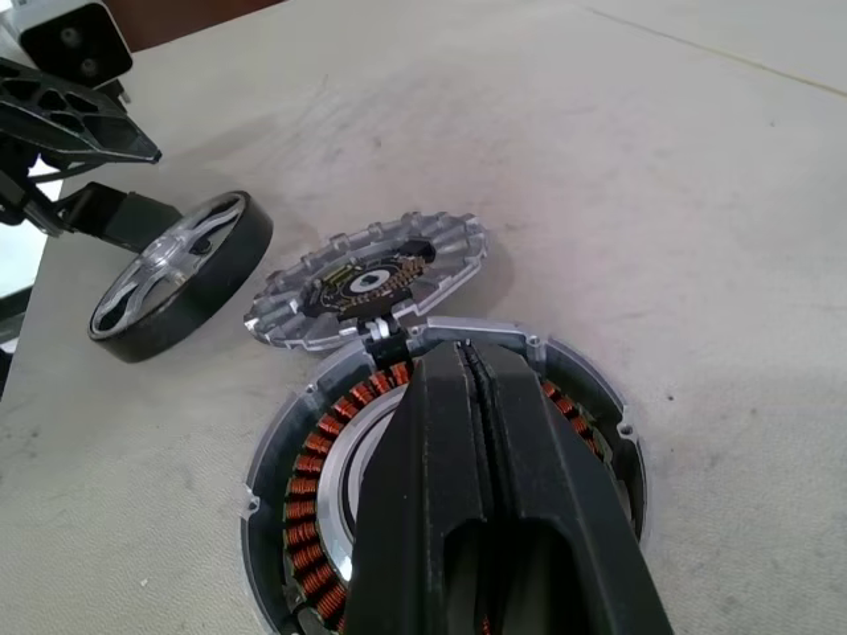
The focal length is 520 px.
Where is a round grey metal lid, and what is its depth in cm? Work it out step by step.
Pixel: (395, 267)
Endpoints: (244, 322), (486, 245)
Span in the image = sqrt((486 - 244)^2 + (322 - 245)^2) = 254 px
True span ≈ 7.9 cm
Distance = focal length * true span / span in the image = 520 * 7.9 / 254 = 16.2 cm
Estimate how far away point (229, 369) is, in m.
0.179
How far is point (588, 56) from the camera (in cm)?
27.0
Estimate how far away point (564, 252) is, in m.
0.181
